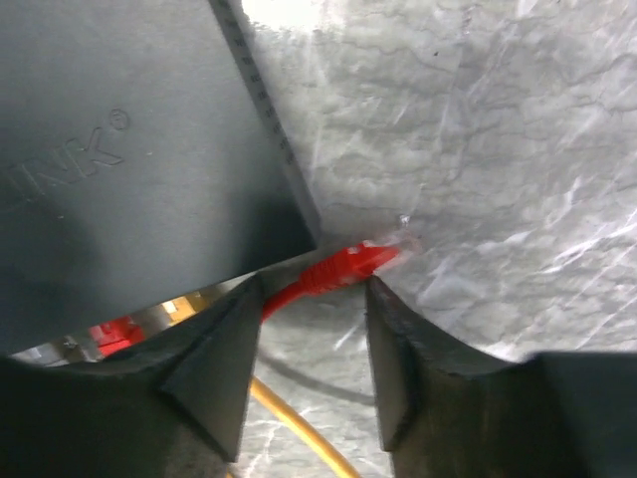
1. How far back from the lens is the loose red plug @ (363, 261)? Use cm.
About 13 cm
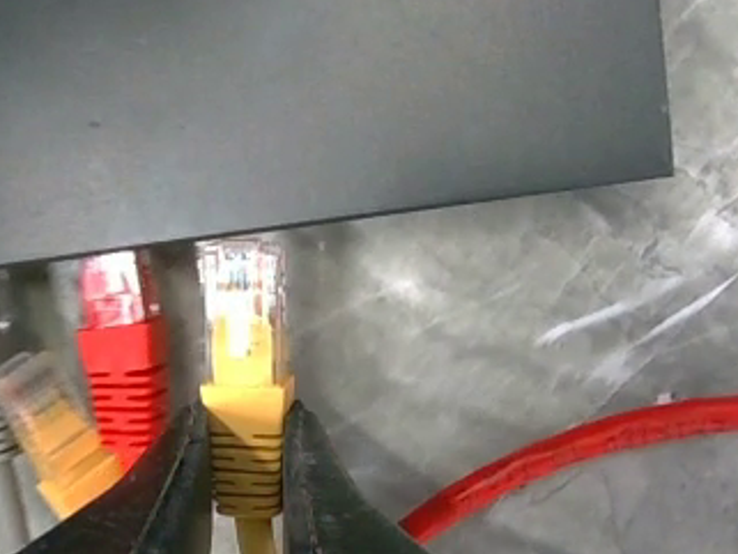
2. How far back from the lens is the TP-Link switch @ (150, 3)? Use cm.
About 13 cm
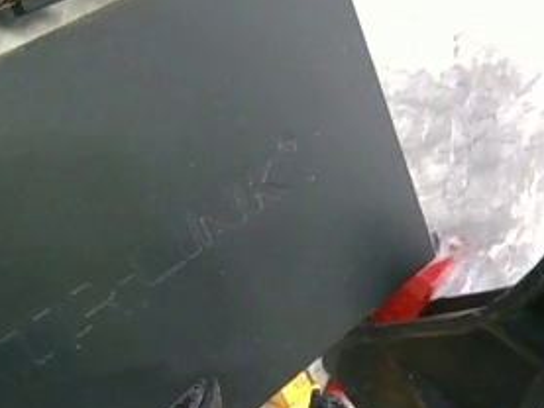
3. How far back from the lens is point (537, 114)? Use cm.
About 30 cm
